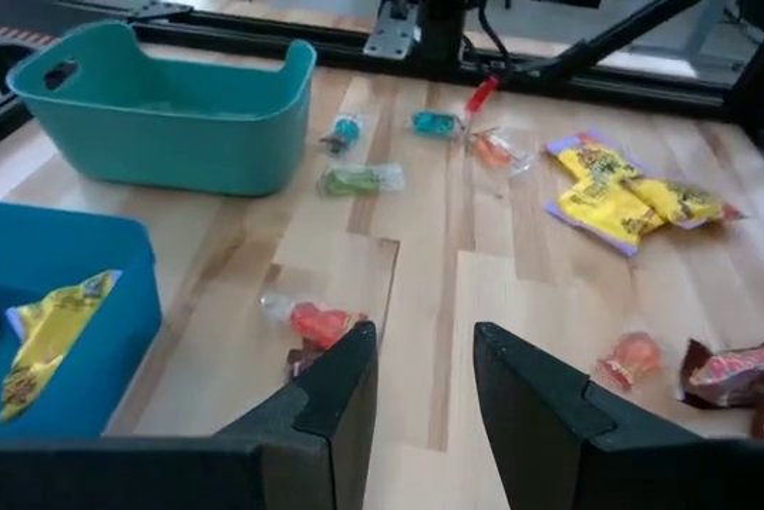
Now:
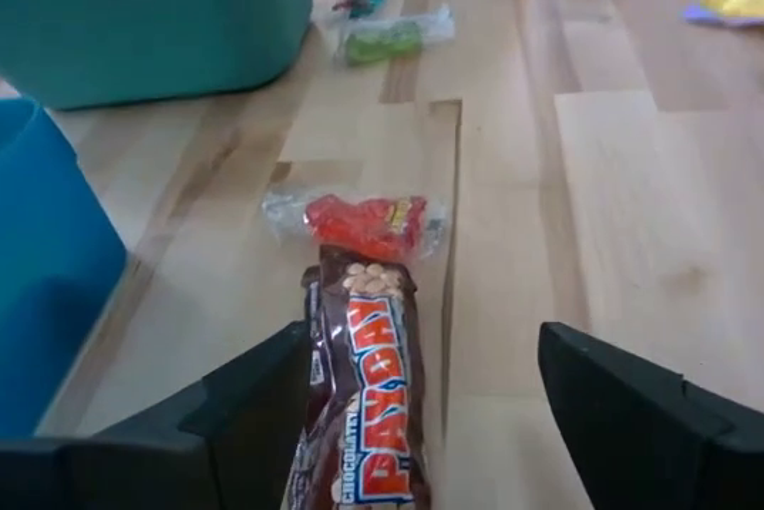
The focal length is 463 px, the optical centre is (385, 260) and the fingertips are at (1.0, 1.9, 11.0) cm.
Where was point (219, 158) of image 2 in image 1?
[229, 251]
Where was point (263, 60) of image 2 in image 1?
[268, 179]
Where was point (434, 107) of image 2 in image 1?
[382, 243]
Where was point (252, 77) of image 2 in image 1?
[257, 189]
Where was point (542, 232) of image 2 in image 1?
[433, 349]
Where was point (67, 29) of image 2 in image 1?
[132, 138]
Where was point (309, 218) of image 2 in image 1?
[294, 316]
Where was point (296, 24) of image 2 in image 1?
[295, 157]
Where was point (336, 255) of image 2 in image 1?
[311, 348]
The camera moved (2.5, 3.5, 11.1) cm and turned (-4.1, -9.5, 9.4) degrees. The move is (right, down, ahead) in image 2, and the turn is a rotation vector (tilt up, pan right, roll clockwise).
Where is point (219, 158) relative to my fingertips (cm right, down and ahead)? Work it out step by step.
Match in image 1: (229, 251)
Lens distortion: small
Without the rotation = (229, 251) rotated by (4.1, 9.5, -9.4) degrees = (308, 237)
Disparity in x = 308 - 219 = 89 px
Pixels from centre = 308 - 385 = -77 px
Depth = (focal length · move right - pixels from centre · move ahead) / disparity = (463 · 2.5 - (-77) · 11.1) / 89 = (1157.5 - (-854.7)) / 89 = 2012.2 / 89 = 22.6 cm
Right of the camera = (x - centre x) · depth / focal length = (219 - 385) · 22.6 / 463 = -8.1 cm
Down from the camera = (y - centre y) · depth / focal length = (158 - 260) · 22.6 / 463 = -5.0 cm
Offset = (right, down, depth) - fingertips = (-8.1, -5.0, 22.6) - (1.0, 1.9, 11.0) = (-9.1, -6.9, 11.6) cm
Between the fingers? no
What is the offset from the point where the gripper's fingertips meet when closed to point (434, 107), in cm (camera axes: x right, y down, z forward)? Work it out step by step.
Match in image 1: (382, 243)
Lens distortion: small
Without the rotation = (382, 243) rotated by (4.1, 9.5, -9.4) degrees = (454, 204)
Disparity in y = 204 - 107 = 97 px
Pixels from centre = 204 - 260 = -56 px
Depth = (focal length · move down - pixels from centre · move ahead) / disparity = (463 · 3.5 - (-56) · 11.1) / 97 = (1620.5 - (-621.6)) / 97 = 2242.1 / 97 = 23.1 cm
Right of the camera = (x - centre x) · depth / focal length = (434 - 385) · 23.1 / 463 = 2.4 cm
Down from the camera = (y - centre y) · depth / focal length = (107 - 260) · 23.1 / 463 = -7.6 cm
Offset = (right, down, depth) - fingertips = (2.4, -7.6, 23.1) - (1.0, 1.9, 11.0) = (1.4, -9.5, 12.1) cm
Between the fingers? no
